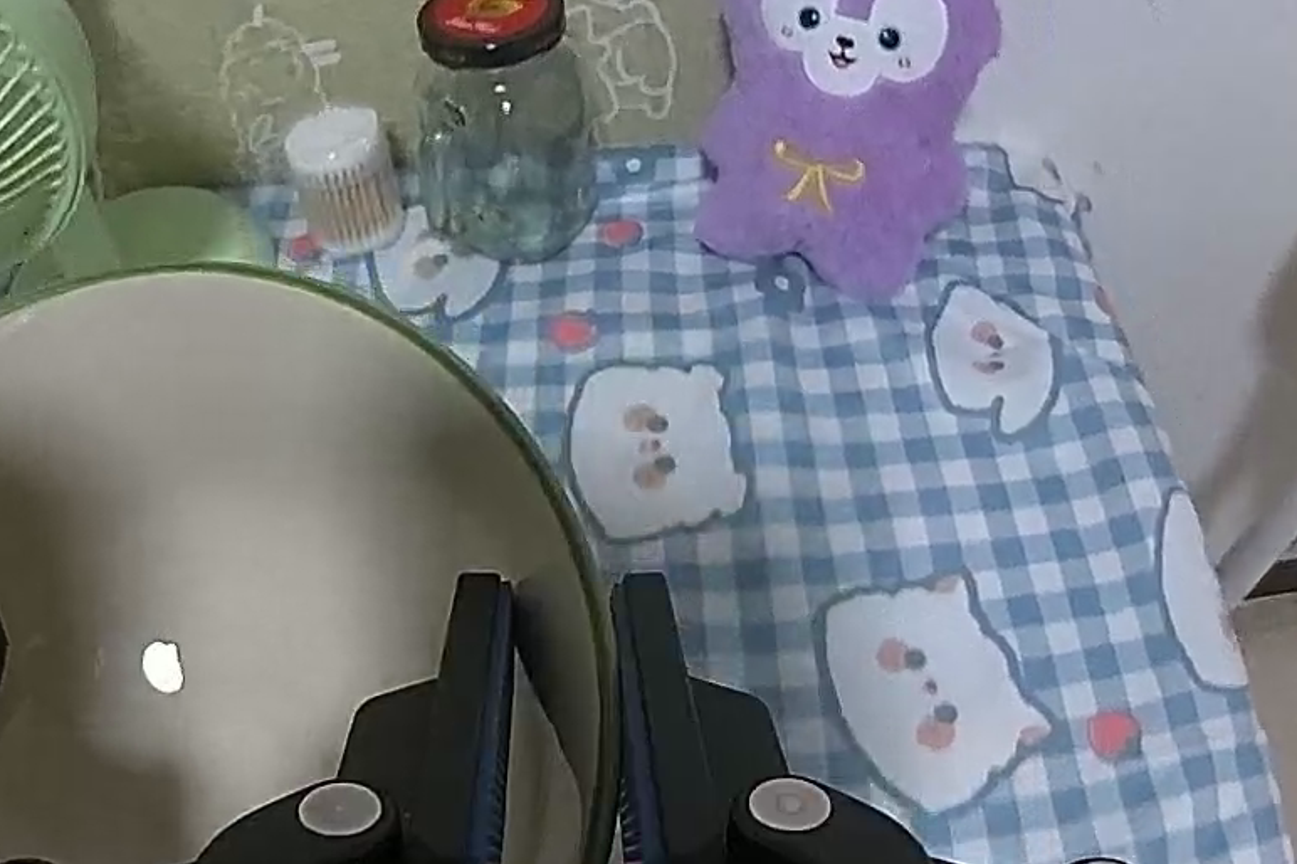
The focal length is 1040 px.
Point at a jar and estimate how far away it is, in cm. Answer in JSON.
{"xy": [509, 172], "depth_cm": 51.0}
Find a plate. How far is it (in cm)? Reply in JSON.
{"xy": [220, 498], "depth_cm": 15.3}
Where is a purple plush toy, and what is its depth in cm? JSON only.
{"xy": [864, 27], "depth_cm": 45.0}
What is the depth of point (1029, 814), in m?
0.332
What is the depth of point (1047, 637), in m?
0.383
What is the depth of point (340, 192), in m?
0.542
